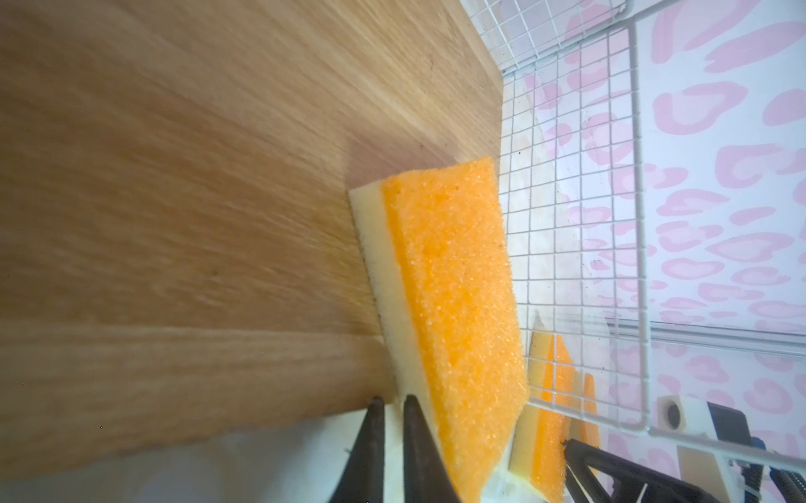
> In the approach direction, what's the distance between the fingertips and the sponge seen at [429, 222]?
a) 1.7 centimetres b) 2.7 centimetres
b
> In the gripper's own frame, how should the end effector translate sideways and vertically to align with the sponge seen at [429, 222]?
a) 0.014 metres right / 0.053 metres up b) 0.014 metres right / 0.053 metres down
a
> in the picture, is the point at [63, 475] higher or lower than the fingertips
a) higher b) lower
b
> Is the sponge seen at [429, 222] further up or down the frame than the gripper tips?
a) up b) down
a
